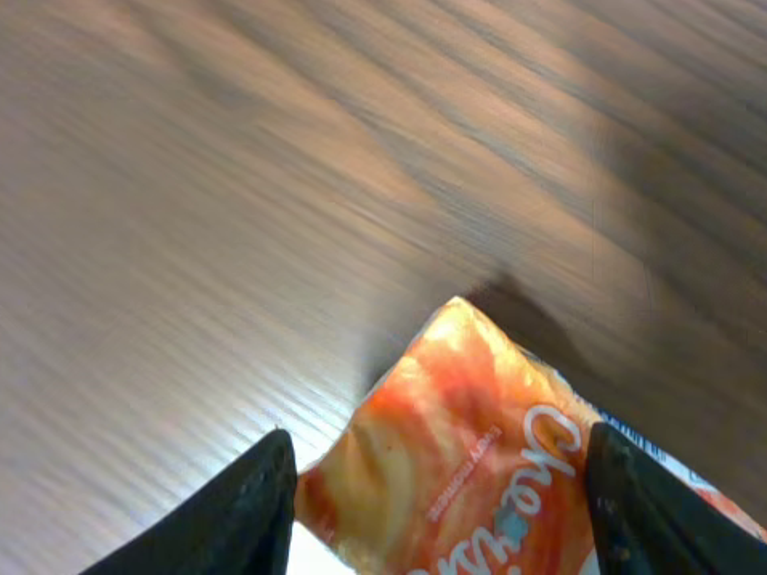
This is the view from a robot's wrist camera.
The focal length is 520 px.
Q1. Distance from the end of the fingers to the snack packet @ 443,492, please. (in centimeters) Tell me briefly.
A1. The distance separating the snack packet @ 443,492 from the fingertips is 0.7 cm.

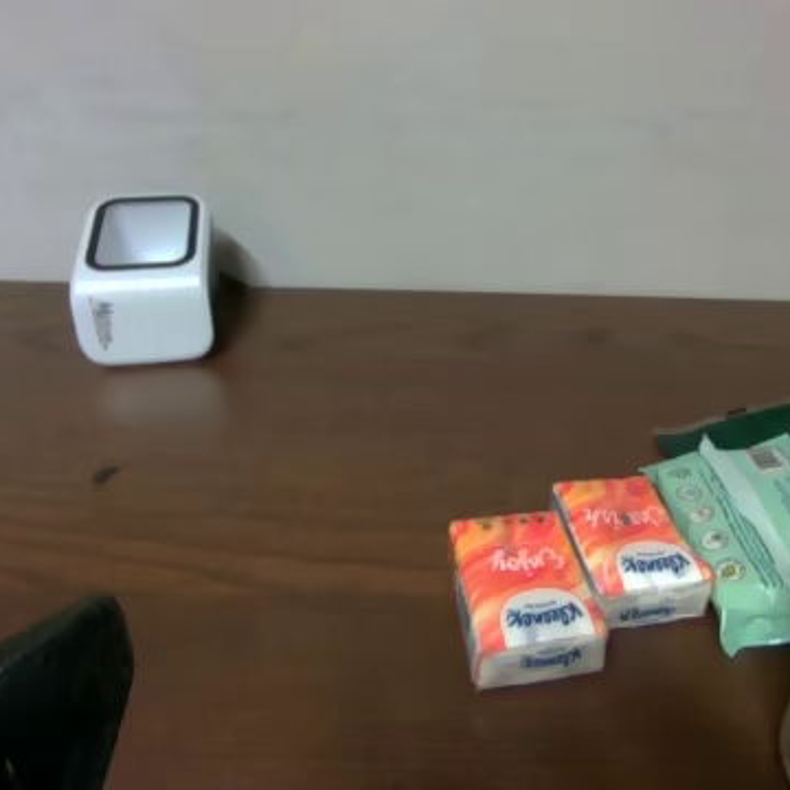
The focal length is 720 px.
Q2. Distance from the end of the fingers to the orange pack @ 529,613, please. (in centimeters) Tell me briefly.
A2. The distance separating the orange pack @ 529,613 from the fingertips is 19.4 cm.

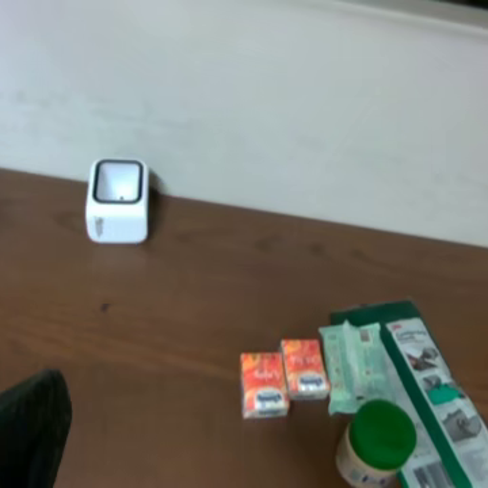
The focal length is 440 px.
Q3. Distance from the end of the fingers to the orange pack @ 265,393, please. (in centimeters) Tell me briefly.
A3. The distance separating the orange pack @ 265,393 from the fingertips is 44.7 cm.

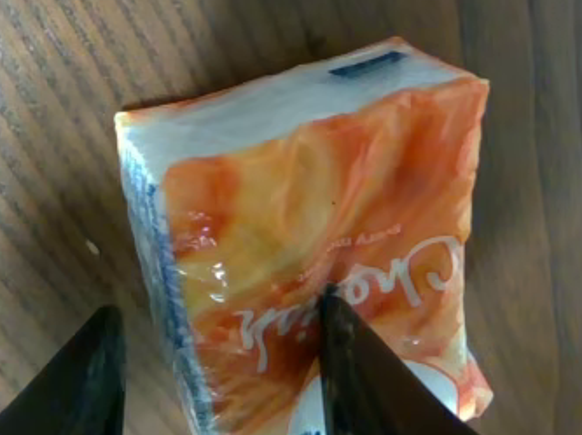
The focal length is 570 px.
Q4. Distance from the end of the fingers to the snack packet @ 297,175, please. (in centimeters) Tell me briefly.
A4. The distance separating the snack packet @ 297,175 from the fingertips is 3.7 cm.

